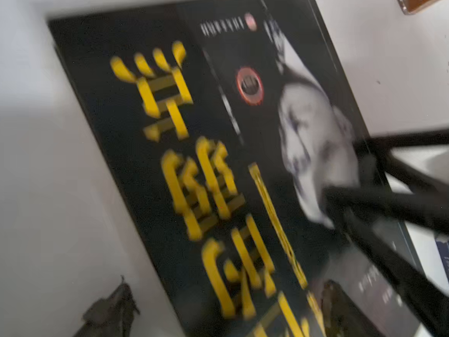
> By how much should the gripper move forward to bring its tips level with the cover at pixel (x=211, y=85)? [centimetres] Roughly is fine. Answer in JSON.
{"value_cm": 7}
